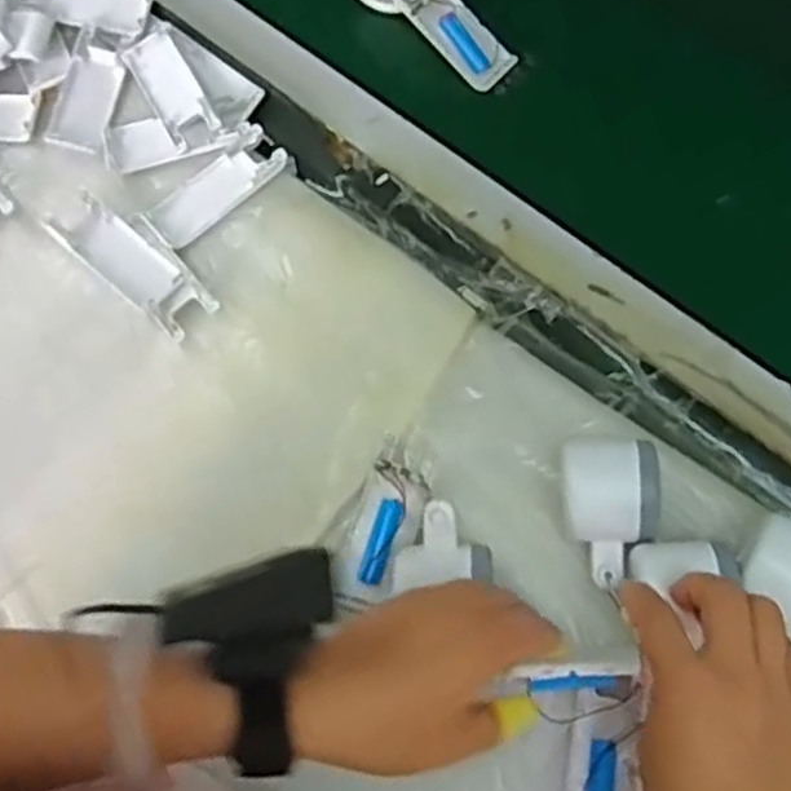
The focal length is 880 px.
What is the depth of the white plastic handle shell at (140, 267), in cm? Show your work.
Edge pixels: (45, 217), (184, 337)
True size ≈ 12.6 cm
Size in the image = √((184 − 45)² + (337 − 217)²) = 184 px
Depth = focal length × true size ÷ size in the image = 880 × 12.6 ÷ 184 = 60.3 cm
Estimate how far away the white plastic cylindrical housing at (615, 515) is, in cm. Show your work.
Edge pixels: (608, 438), (608, 592)
True size ≈ 9.0 cm
Size in the image = 592 − 438 = 154 px
Depth = focal length × true size ÷ size in the image = 880 × 9.0 ÷ 154 = 51.4 cm
